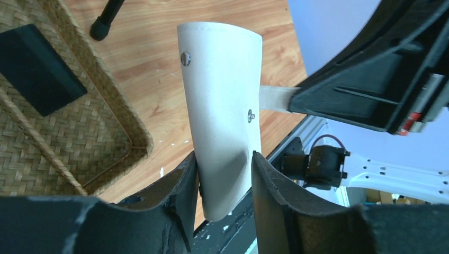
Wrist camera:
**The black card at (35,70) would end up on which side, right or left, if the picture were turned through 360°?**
left

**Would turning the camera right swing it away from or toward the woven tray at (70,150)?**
away from

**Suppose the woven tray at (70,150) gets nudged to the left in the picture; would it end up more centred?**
no

